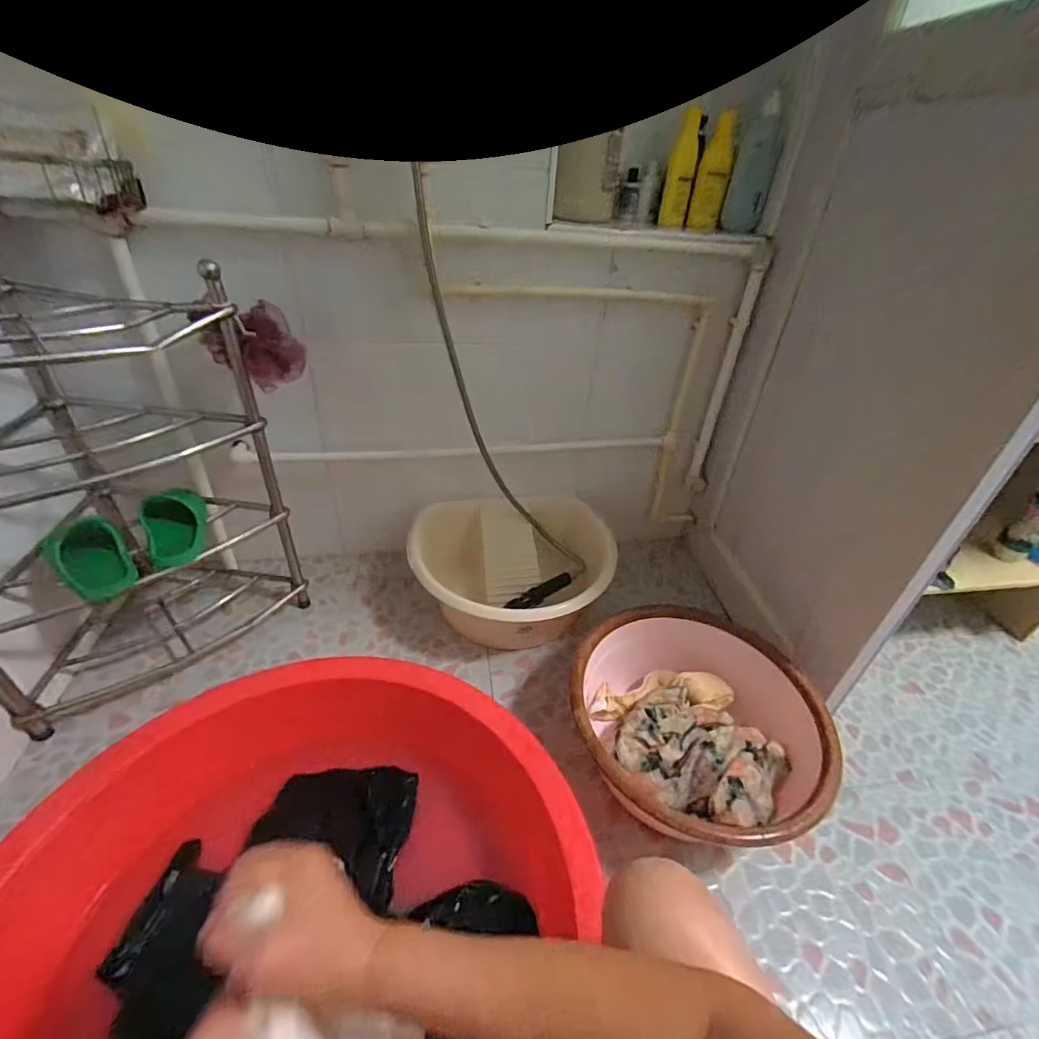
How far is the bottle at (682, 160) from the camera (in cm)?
94.1
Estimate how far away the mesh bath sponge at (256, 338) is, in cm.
82.0
